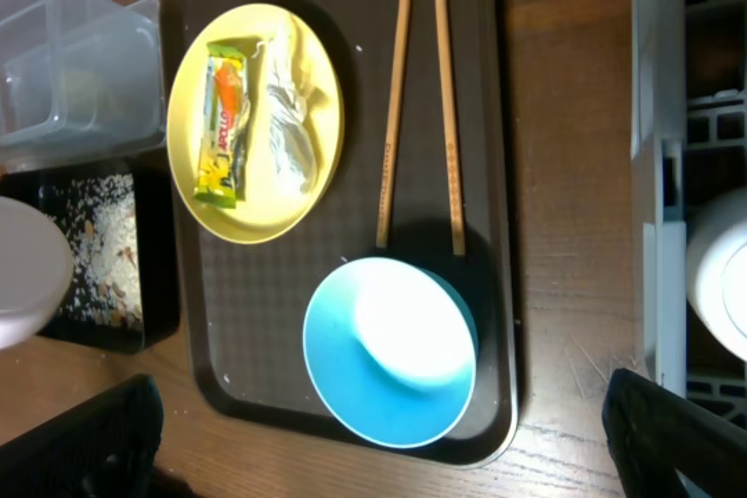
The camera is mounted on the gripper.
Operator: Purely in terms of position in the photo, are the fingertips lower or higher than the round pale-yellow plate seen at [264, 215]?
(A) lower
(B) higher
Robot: A
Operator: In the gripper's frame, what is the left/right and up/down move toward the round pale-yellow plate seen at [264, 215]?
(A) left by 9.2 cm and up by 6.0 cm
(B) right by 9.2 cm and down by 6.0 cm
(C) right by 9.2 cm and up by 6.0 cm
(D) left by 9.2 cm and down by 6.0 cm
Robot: D
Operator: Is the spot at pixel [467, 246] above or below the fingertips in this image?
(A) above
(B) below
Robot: A
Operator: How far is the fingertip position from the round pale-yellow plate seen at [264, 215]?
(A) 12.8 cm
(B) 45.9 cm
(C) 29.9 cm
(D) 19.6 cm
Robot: C
